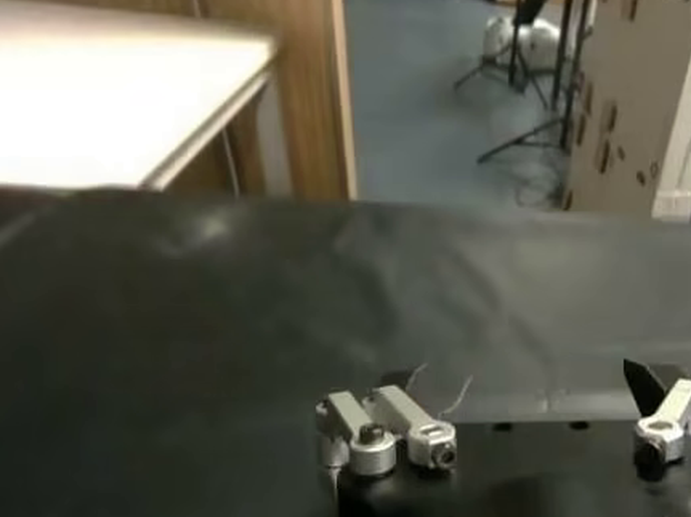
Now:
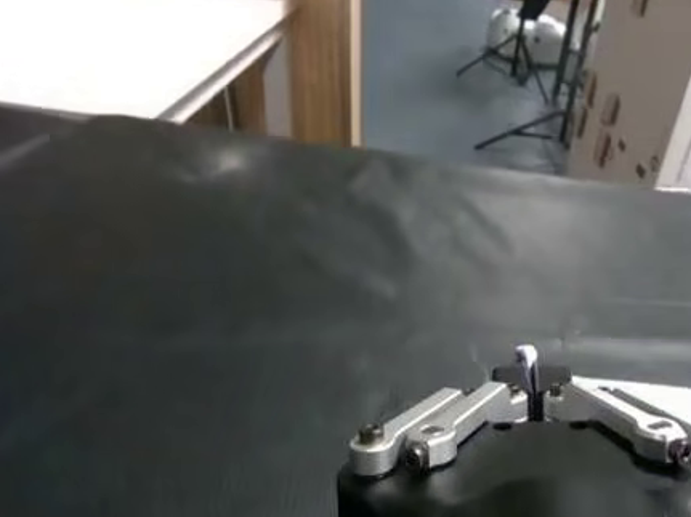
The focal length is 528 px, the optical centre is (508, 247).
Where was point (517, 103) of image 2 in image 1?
[517, 111]
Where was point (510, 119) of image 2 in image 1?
[511, 128]
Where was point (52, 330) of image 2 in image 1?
[29, 435]
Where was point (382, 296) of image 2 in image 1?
[365, 366]
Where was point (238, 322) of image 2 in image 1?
[218, 408]
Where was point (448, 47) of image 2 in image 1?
[444, 60]
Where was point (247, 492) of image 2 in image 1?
out of view
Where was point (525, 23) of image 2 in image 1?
[519, 30]
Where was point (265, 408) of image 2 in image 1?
[245, 505]
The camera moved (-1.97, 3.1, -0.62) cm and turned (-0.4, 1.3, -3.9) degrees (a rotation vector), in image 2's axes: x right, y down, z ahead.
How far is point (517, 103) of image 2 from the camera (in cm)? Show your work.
In image 1: (517, 111)
Lens distortion: small
With the camera's turn undone = (517, 111) rotated by (0.4, -1.3, 3.9) degrees = (514, 108)
Disparity in y = 108 - 103 = 5 px, too small to triangulate
Depth ≈ 297.4 cm
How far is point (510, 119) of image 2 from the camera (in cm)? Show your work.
In image 1: (511, 128)
Lens distortion: small
With the camera's turn undone = (511, 128) rotated by (0.4, -1.3, 3.9) degrees = (507, 124)
Disparity in y = 124 - 119 = 5 px, too small to triangulate
Depth ≈ 275.2 cm
